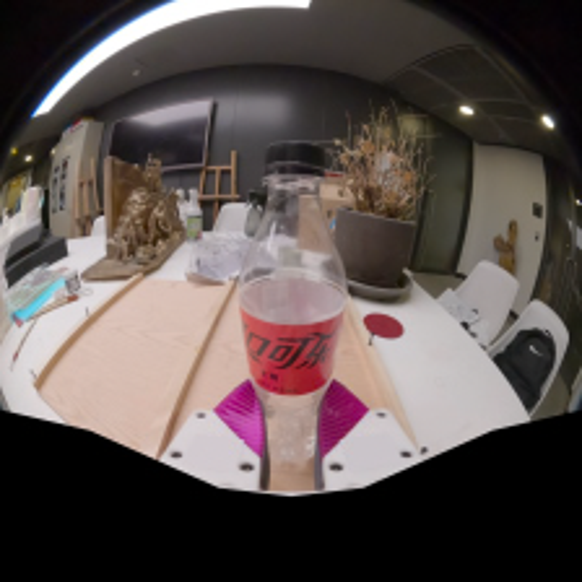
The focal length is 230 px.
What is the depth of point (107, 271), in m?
0.487
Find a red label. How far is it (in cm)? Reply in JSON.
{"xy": [294, 359], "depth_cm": 9.5}
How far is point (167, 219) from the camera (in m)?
0.733
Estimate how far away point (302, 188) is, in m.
0.082
